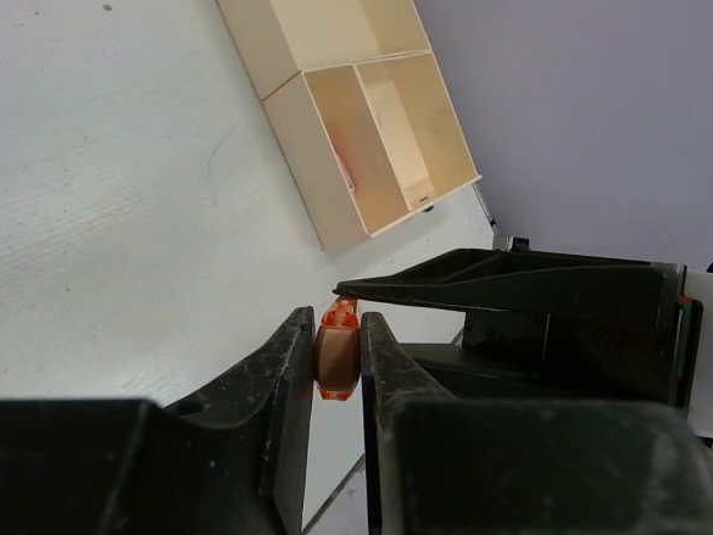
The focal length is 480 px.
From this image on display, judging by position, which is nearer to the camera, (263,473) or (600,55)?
(263,473)

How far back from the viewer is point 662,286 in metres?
0.16

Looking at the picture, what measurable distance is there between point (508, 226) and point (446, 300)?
63.8cm

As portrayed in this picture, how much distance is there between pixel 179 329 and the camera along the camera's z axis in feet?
1.30

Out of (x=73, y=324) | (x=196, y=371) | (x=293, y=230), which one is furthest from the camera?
(x=293, y=230)

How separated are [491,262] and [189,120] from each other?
0.33 m

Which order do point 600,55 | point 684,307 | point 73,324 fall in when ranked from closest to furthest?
point 684,307 → point 73,324 → point 600,55

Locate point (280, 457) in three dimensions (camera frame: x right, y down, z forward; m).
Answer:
(-0.012, 0.030, 0.075)

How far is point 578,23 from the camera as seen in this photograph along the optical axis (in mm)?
587

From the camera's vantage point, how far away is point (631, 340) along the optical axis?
0.18 m

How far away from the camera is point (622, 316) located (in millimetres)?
167

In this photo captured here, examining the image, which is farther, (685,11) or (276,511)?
(685,11)

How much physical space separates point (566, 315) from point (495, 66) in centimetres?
58.8

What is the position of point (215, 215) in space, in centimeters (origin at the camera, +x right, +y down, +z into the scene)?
(-12.8, -4.8, 43.3)

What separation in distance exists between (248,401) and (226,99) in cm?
43.7

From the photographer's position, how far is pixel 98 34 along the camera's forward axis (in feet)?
1.27

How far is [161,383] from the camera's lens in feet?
1.25

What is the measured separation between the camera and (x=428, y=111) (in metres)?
0.61

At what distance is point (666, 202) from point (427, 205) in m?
0.35

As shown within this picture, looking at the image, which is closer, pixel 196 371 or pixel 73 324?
pixel 73 324

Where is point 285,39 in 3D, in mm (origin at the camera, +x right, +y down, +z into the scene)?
(-63, -204, 426)

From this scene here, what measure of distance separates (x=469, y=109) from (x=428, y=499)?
0.76 m

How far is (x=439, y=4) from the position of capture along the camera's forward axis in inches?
26.31
